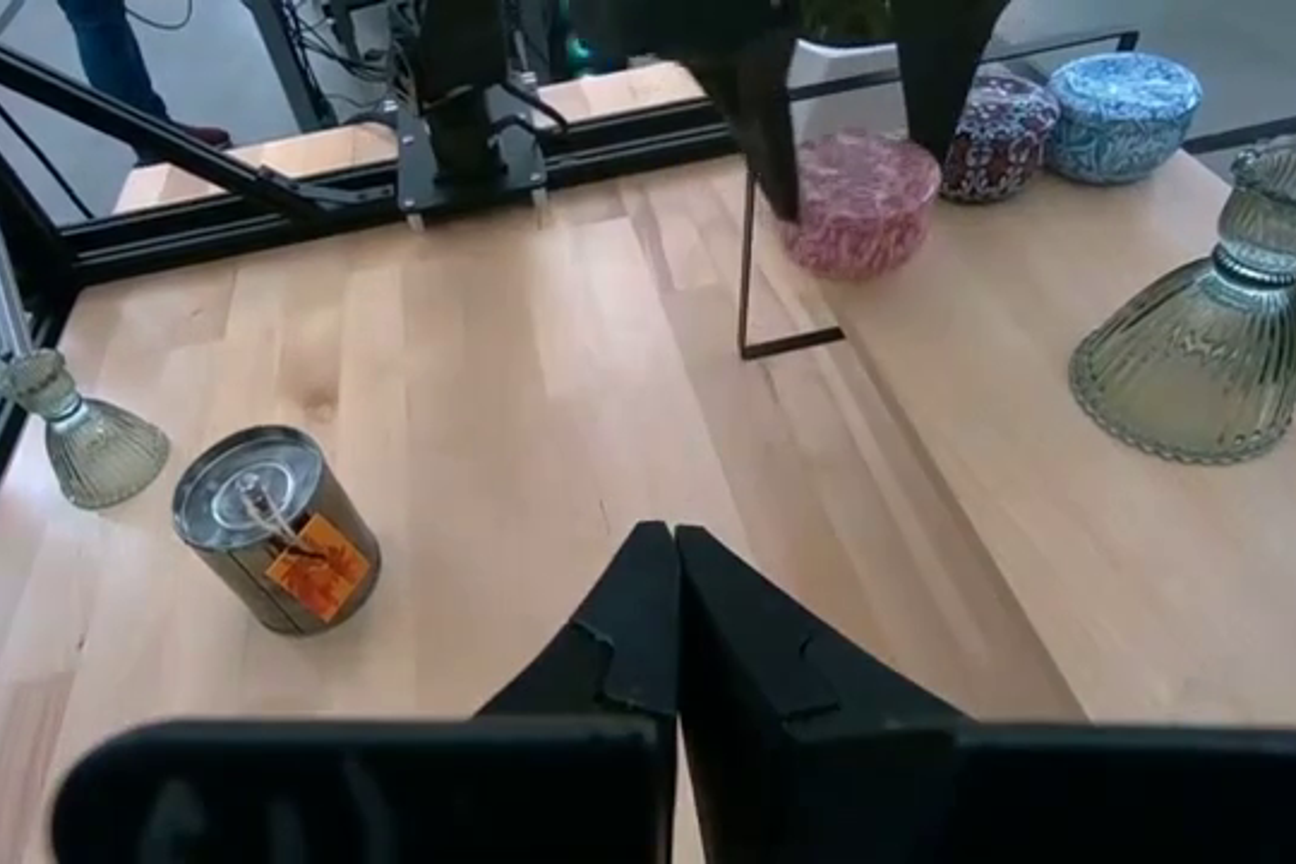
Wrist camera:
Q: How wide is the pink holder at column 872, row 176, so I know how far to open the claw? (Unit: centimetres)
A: ~4.8 centimetres
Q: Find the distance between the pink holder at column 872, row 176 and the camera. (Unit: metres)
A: ~0.295 metres
